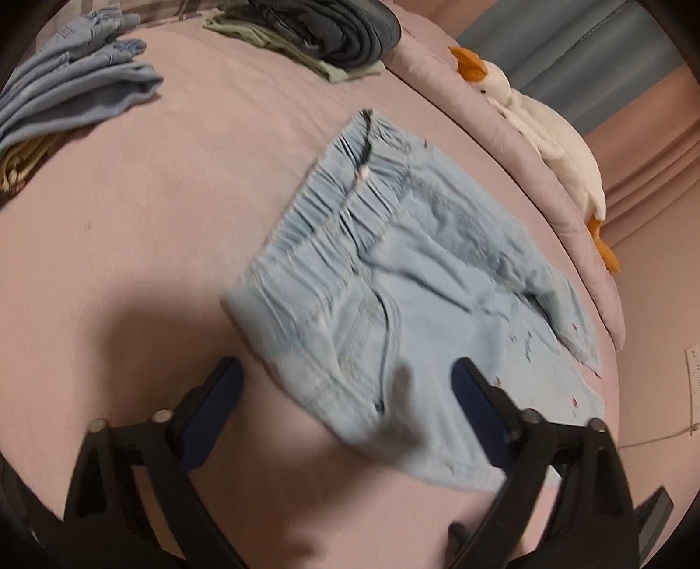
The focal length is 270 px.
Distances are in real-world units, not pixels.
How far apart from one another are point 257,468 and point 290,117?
23.4 cm

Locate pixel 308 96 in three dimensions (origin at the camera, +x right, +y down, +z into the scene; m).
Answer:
(-0.039, -0.179, 0.206)

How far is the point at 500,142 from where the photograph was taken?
383 mm

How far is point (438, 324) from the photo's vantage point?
0.548ft

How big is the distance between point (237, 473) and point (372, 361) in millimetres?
88

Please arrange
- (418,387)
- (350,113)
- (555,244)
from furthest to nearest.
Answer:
(555,244)
(350,113)
(418,387)

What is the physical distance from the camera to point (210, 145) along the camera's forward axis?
13.6 centimetres

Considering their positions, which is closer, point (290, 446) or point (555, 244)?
point (290, 446)

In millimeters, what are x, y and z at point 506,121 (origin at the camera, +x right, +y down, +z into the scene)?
(315, -329, 396)

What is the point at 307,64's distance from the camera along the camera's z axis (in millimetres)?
226

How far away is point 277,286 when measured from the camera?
12.1 centimetres

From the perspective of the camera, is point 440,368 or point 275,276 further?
point 440,368

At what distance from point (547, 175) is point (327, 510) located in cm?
63.9

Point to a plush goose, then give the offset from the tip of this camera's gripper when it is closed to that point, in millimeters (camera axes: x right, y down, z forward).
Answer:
(546, 131), offset (517, -439, 341)

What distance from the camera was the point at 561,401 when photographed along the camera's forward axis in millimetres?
237

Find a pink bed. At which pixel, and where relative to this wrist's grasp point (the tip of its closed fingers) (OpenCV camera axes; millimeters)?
(153, 228), offset (-97, -63, -26)

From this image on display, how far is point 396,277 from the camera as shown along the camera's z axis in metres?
0.162

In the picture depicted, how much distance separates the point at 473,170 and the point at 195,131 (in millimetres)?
349

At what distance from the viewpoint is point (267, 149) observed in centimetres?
15.8
